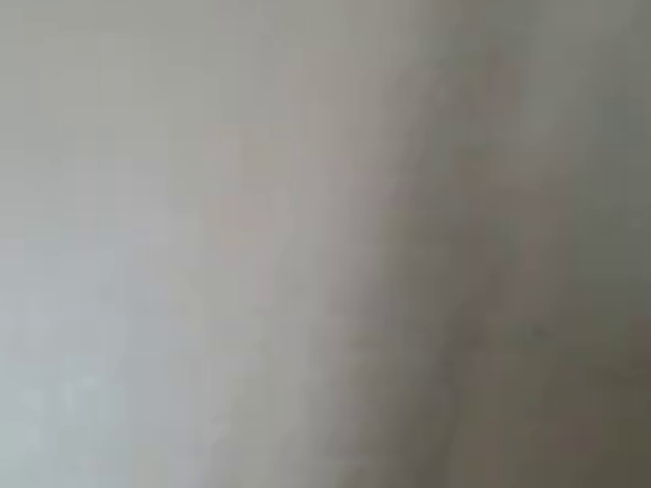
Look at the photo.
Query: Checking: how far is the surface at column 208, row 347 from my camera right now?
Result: About 22.8 in.
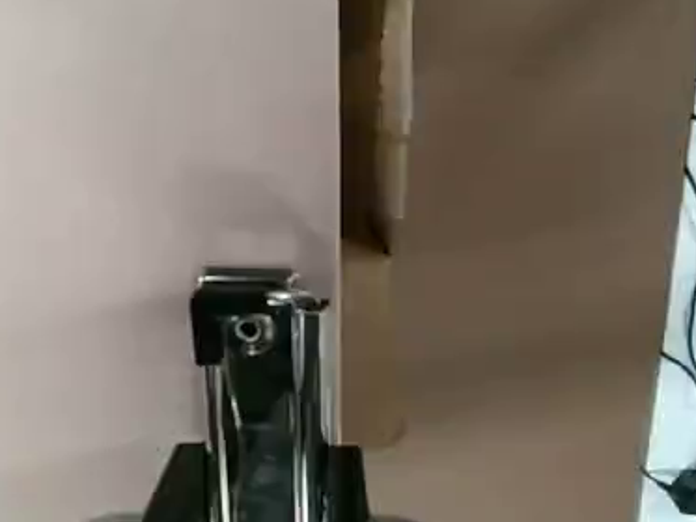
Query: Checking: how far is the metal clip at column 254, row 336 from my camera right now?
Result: About 6.0 in.
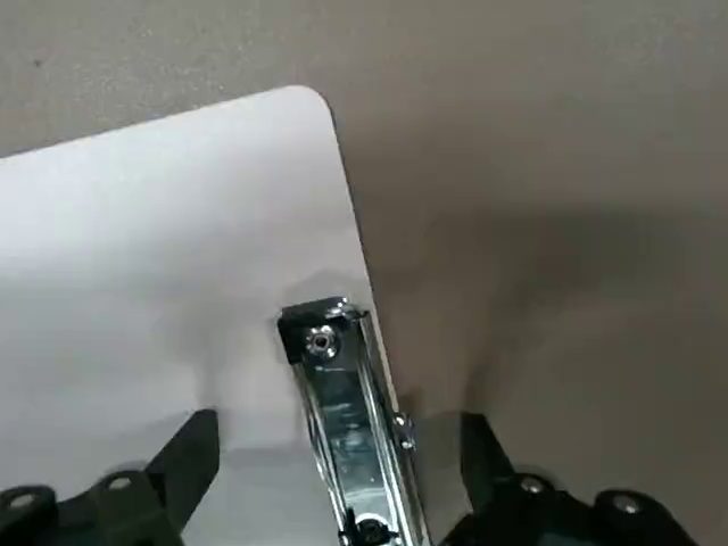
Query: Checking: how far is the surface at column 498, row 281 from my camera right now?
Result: About 5.4 in.
